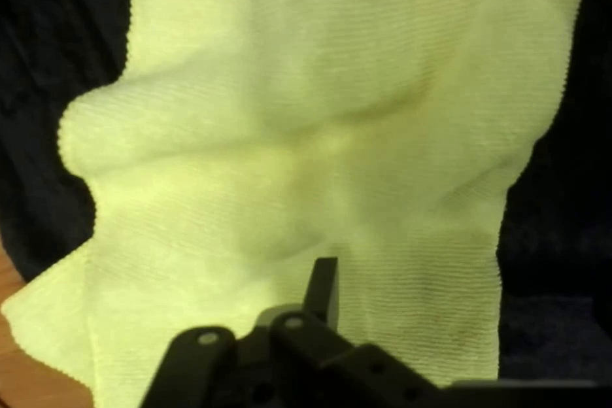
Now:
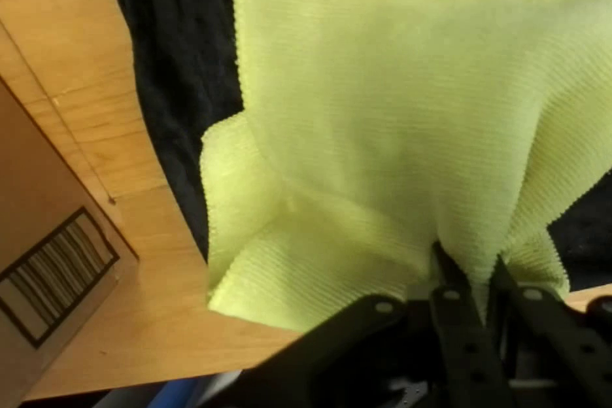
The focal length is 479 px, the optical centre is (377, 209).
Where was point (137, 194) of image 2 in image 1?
[10, 354]
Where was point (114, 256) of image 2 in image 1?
out of view
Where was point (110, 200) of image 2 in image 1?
out of view
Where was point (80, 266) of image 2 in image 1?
out of view
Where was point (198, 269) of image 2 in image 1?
out of view
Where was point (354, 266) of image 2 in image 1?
out of view
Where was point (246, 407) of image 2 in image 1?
on the gripper
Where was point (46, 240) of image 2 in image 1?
out of view
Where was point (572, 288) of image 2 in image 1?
out of view
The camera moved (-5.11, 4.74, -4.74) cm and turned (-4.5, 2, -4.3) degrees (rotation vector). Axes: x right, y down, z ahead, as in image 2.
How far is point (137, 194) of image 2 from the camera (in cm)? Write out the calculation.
Match in image 1: (10, 354)
Lens distortion: small
With the camera's turn undone = (10, 354) rotated by (4.5, -2, 4.3) degrees = (-19, 289)
Disparity in x = -19 - 137 = -156 px
Pixels from centre = -19 - 377 = -396 px
Depth = (focal length * move right - pixels from centre * move ahead) / disparity = (479 * (-5.11) - (-396) * (-4.74)) / (-156) = (-2447.69 - 1877.04) / (-156) = -4324.73 / (-156) = 27.7 cm
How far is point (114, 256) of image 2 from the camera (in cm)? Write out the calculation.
Match in image 1: out of view, so can't triangulate
Estimated depth: about 28.4 cm
